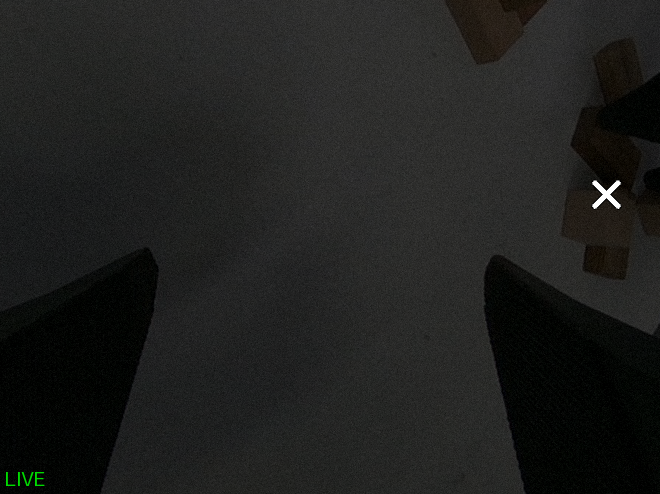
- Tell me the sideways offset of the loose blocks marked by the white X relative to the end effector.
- Right by 16.2 cm.
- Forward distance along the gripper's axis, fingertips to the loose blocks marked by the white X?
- 13.8 cm.
